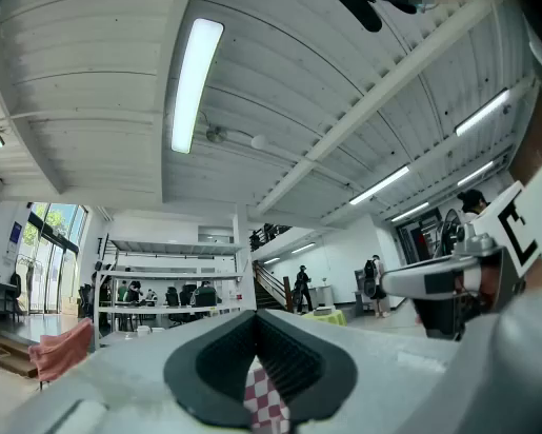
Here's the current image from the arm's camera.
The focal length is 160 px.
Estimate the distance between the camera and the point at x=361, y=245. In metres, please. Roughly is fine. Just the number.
4.2
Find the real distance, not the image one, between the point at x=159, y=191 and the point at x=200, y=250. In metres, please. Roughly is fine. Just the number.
1.1
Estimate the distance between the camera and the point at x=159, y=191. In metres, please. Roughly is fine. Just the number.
2.0
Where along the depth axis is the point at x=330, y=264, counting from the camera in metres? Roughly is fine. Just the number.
4.8
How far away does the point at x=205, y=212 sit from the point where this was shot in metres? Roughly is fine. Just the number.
2.7
